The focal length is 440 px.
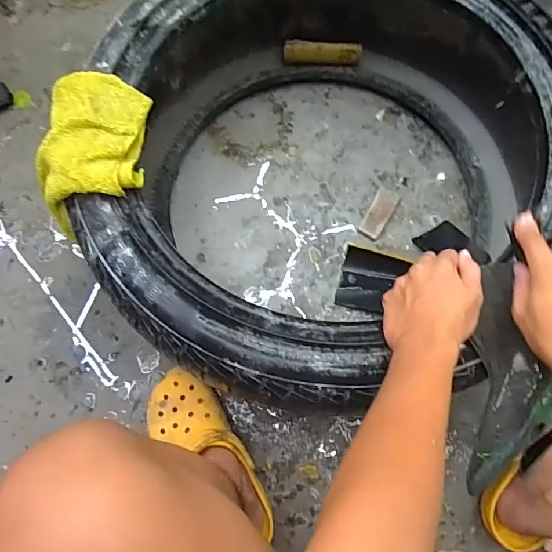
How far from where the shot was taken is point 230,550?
225 mm

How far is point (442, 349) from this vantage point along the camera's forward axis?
373mm

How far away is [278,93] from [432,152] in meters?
0.312

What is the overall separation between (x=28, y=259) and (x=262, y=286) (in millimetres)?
397

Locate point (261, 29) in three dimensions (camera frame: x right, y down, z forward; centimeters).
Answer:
(-2.5, -43.8, 78.1)

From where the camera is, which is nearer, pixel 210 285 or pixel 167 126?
pixel 210 285

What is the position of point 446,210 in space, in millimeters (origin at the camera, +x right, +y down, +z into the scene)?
(296, -114, 763)

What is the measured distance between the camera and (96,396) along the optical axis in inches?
26.43

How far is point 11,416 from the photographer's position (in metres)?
0.668

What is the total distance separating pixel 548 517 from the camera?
0.519 meters

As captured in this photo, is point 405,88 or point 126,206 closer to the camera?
point 126,206

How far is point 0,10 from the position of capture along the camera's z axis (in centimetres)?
90.9

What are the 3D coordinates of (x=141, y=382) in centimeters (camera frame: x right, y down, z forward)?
(-20.5, 16.4, 67.3)

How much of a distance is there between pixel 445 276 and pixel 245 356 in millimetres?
211

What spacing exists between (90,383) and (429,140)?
718 millimetres

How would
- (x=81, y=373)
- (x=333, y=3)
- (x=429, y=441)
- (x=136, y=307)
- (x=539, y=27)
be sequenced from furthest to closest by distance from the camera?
(x=333, y=3) → (x=81, y=373) → (x=539, y=27) → (x=136, y=307) → (x=429, y=441)

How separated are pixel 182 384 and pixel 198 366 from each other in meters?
0.186

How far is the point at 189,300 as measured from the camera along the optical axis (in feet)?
1.500

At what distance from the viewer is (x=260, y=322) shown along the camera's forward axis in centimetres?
45.8

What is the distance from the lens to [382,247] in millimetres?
747

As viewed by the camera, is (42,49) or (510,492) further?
(42,49)

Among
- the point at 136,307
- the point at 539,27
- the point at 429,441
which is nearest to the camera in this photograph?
the point at 429,441

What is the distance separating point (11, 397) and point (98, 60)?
0.510m
